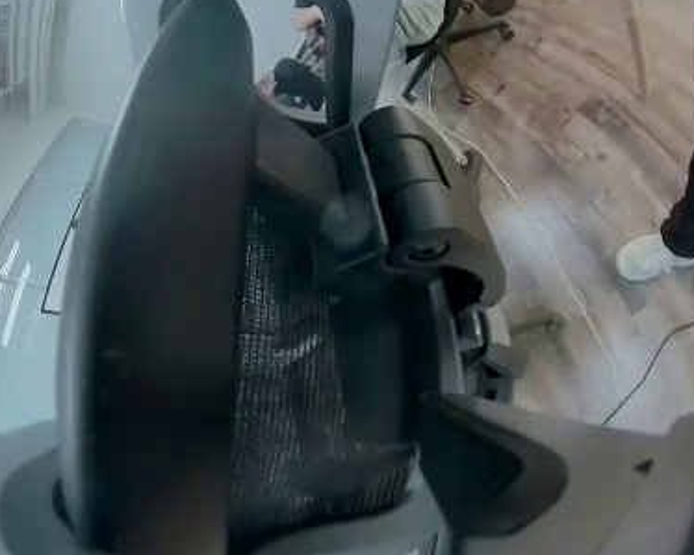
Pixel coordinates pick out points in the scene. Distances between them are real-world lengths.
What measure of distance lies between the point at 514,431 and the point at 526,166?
1.186 metres

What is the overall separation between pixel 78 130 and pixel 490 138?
3519 millimetres

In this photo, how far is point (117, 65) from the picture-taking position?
69.95 inches

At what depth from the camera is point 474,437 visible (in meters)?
0.091

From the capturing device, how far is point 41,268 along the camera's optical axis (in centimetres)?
123.0

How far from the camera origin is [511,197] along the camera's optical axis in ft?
3.319

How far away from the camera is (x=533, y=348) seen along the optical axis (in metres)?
0.919

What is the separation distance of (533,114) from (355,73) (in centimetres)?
121.7

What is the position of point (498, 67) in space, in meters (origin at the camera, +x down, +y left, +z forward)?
(-0.910, -0.717, 1.030)

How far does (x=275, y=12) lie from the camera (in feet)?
6.198

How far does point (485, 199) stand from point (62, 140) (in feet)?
11.410

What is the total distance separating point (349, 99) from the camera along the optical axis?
0.444ft

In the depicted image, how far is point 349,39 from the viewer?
4.29 inches

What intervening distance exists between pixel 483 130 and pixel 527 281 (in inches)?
25.73

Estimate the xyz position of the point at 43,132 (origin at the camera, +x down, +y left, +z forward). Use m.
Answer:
(-1.422, 2.896, 1.538)

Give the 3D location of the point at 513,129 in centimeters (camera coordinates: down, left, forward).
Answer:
(-57.9, -69.0, 100.1)

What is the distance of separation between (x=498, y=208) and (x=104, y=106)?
365.1 centimetres

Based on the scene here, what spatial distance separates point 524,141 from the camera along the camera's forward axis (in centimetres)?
97.1

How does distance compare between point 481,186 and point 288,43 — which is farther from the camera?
point 288,43
